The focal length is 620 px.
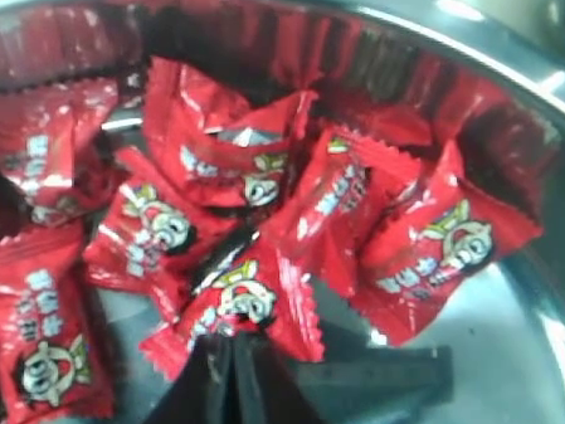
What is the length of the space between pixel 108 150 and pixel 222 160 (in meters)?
0.024

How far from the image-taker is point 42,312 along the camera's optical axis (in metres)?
0.119

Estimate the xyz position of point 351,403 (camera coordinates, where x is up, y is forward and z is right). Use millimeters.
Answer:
(-43, 143, 16)

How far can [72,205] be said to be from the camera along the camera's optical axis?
0.121 meters

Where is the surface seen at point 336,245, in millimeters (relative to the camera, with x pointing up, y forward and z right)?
(-7, 121, 10)

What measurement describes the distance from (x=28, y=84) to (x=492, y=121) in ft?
0.297

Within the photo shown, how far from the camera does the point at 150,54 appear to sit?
0.398 ft

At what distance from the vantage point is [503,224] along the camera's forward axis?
0.430 feet

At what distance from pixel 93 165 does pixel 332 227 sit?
0.049 m

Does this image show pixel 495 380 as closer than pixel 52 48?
No

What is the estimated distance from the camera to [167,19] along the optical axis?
0.112 metres

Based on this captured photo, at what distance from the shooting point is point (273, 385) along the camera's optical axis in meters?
0.094

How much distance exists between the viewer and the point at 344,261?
123 millimetres

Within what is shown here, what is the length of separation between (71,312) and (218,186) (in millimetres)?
39

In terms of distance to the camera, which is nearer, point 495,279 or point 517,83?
point 517,83

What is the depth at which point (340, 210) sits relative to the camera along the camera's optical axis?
119 millimetres

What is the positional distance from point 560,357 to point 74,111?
0.119m

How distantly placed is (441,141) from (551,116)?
0.023m

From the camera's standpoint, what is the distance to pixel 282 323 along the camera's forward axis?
119mm

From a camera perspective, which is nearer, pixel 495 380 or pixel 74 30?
pixel 74 30

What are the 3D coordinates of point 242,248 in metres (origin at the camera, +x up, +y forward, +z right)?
(-0.007, 0.127, -0.008)
